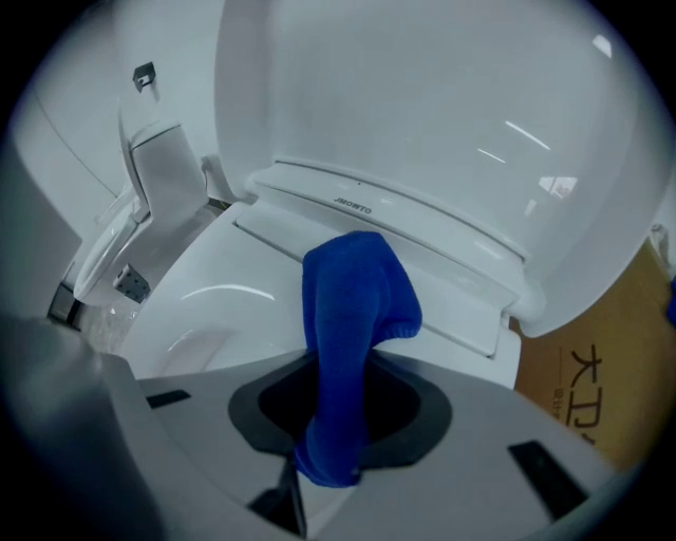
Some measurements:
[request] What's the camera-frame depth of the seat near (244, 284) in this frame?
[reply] 13.5cm
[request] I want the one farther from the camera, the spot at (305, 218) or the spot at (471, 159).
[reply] the spot at (305, 218)
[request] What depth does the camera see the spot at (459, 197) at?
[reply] 10.9cm
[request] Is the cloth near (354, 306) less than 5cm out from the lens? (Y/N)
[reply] N
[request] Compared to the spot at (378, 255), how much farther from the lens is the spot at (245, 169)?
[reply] 6.3cm
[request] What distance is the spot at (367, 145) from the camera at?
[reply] 12.1cm
